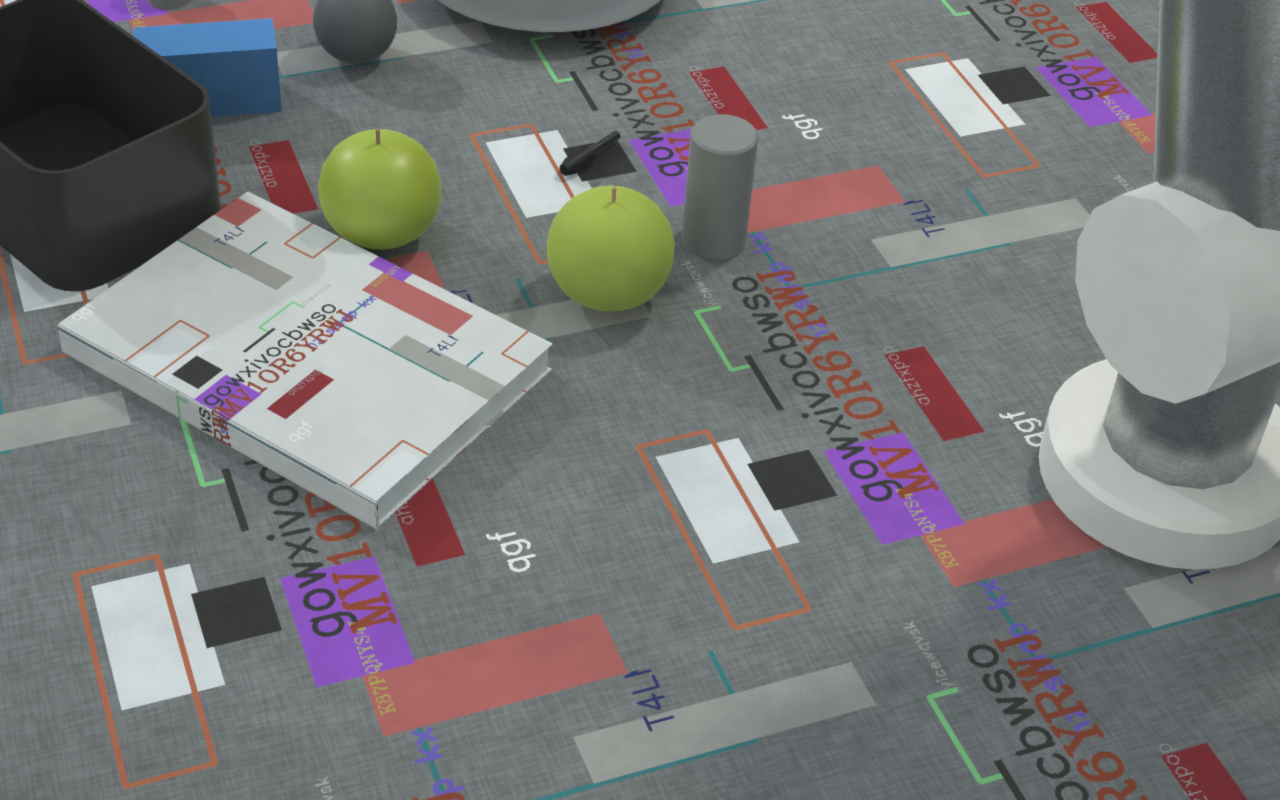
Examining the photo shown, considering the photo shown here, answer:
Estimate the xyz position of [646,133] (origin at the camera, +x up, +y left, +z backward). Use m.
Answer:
(0.177, -0.004, -1.340)

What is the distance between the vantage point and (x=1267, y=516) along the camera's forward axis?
106.1 cm

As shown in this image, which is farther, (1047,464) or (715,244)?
(715,244)

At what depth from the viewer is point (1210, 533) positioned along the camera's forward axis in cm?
105.2

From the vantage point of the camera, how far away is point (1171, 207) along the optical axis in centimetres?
96.5

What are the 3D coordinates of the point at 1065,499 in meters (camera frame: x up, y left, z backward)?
(-0.054, -0.230, -1.091)

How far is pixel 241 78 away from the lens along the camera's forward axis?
1.311 metres

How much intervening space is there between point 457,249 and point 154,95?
0.211 m

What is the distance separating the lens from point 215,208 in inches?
48.67

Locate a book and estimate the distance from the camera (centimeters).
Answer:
(308, 355), 113.0 centimeters

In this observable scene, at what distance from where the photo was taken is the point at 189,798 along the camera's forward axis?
3.061 ft

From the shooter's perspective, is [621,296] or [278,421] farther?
[621,296]

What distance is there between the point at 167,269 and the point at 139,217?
3.8cm

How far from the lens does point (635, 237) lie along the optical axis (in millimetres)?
1159

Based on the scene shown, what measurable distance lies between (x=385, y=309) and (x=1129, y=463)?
0.426 meters

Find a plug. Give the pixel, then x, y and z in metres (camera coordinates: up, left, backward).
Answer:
(586, 155), at (0.158, 0.035, -1.300)

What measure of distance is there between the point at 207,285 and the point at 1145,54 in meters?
0.697

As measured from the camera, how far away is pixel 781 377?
117.0cm

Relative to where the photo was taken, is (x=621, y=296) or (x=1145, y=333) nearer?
(x=1145, y=333)
